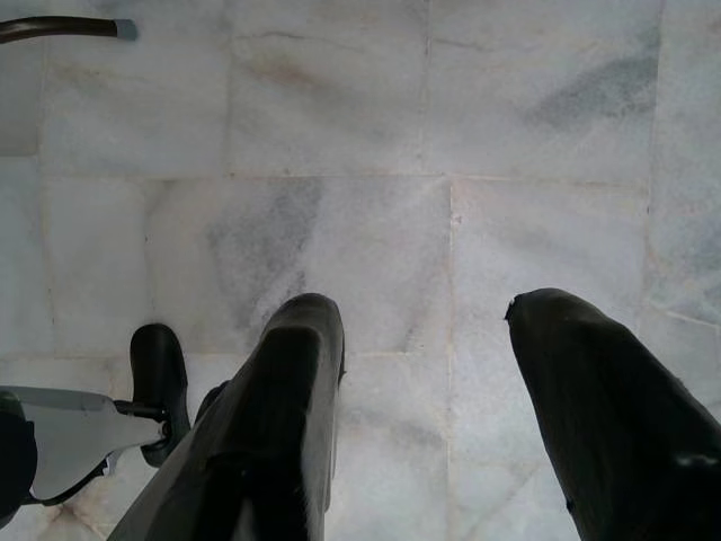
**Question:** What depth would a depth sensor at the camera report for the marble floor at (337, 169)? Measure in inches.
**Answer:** 26

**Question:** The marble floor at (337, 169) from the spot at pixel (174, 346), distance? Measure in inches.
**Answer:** 13

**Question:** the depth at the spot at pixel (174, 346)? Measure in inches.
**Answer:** 25

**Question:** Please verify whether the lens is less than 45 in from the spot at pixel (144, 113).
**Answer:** yes

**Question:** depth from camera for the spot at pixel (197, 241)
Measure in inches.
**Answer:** 26

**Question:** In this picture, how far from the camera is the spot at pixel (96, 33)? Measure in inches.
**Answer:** 24

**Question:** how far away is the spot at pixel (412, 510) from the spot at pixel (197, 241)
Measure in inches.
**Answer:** 19

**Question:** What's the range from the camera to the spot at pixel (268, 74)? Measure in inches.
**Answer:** 25

